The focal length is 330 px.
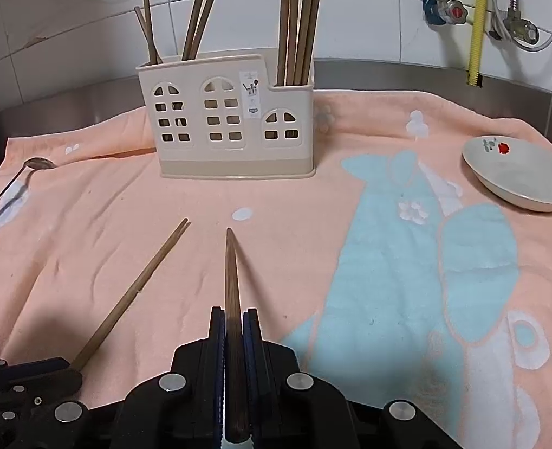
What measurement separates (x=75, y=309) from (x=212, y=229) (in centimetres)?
14.3

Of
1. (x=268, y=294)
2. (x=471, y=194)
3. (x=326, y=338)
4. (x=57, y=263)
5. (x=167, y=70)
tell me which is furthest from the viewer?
(x=471, y=194)

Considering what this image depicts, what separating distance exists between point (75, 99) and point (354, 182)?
44.7cm

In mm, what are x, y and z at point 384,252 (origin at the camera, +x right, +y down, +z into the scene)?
(93, 23, 272)

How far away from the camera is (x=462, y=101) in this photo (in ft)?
1.40

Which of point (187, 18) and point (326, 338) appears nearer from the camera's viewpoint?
point (326, 338)

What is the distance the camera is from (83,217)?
1.077ft

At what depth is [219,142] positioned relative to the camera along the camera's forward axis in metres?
0.36

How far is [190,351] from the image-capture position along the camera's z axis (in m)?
0.09

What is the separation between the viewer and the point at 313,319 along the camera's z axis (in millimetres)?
219

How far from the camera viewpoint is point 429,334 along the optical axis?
201mm

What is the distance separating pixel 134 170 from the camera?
0.41 m

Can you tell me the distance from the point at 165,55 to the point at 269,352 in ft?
1.57

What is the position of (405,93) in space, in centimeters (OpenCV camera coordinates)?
(19.0, -18.5, 42.8)

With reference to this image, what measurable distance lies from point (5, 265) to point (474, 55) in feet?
2.21

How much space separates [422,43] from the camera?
1.343 ft

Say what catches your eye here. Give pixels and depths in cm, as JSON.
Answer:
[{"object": "cream holder", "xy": [231, 121], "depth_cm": 34.7}]

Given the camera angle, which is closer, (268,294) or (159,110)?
(268,294)
